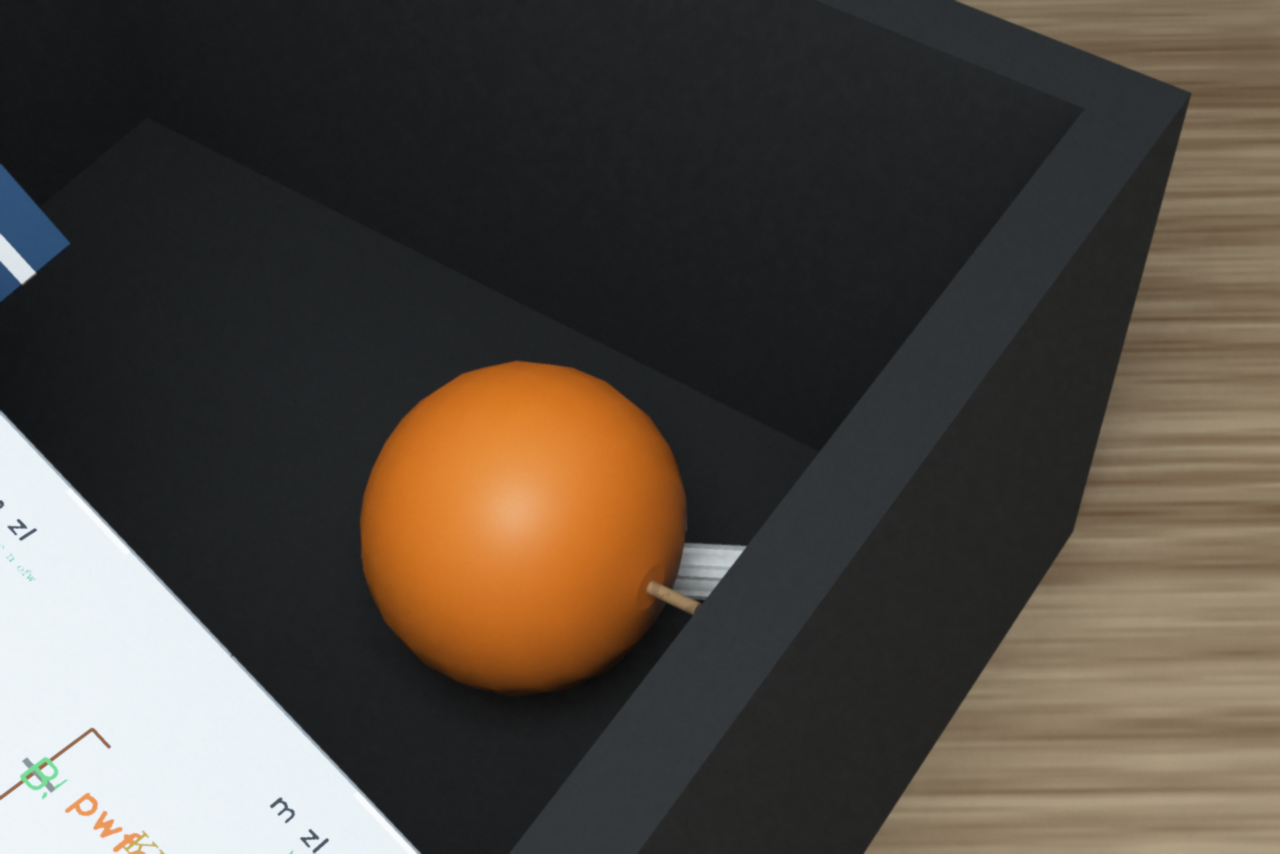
the spot at column 305, row 608 camera distance: 40 centimetres
the spot at column 660, row 73 distance to camera: 37 centimetres
camera-nearest of the spot at column 265, row 844 and the spot at column 867, row 199: the spot at column 265, row 844
the spot at column 503, row 847 range from camera: 36 centimetres
measured depth of the spot at column 432, row 774: 37 centimetres
the spot at column 301, row 645 range from camera: 39 centimetres
